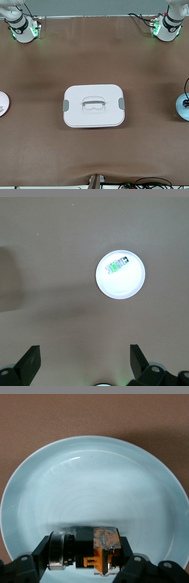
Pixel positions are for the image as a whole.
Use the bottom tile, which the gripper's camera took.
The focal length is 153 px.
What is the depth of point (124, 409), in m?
0.130
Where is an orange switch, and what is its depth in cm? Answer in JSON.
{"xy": [101, 547], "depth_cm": 12.4}
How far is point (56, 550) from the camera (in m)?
0.128
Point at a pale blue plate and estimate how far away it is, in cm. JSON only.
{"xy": [97, 485], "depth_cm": 14.5}
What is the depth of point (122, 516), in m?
0.150
